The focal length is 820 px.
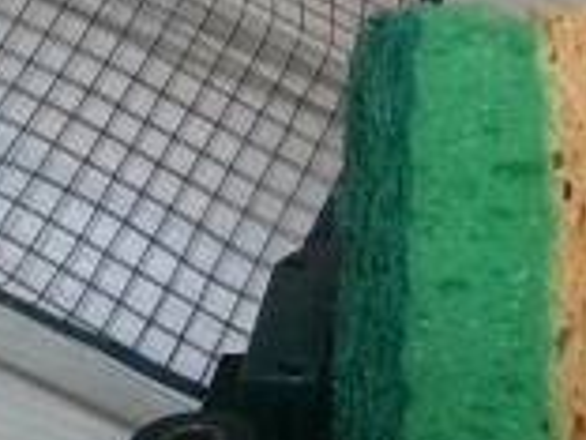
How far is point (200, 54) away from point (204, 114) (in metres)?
0.026

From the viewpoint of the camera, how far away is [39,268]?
300 mm

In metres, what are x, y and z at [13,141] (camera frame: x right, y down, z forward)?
(-0.102, -0.029, 0.315)

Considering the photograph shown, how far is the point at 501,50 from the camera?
0.072 m

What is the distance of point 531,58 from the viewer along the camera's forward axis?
72mm

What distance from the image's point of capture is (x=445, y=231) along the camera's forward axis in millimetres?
66

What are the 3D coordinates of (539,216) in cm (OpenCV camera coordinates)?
(2.0, 0.0, 6.6)

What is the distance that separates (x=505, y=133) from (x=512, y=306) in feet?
0.049

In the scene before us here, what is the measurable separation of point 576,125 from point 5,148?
279 millimetres

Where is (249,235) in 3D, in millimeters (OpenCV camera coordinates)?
(-15, 6, 301)

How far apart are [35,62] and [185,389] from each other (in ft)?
0.459

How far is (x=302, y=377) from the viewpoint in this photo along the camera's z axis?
77 mm

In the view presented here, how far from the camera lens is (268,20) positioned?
0.331m

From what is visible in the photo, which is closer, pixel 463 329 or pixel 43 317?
pixel 463 329

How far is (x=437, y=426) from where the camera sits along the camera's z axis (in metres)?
0.062

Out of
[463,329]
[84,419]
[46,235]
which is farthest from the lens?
[46,235]

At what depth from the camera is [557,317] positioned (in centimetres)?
6.4

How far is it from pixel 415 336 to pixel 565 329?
12mm

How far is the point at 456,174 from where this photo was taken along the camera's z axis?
0.067 meters

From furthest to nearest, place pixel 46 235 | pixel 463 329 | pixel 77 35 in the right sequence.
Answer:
pixel 77 35 > pixel 46 235 > pixel 463 329

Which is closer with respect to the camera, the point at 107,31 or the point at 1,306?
the point at 1,306

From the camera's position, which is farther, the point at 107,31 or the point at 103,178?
the point at 107,31

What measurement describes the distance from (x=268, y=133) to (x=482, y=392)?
25.8cm
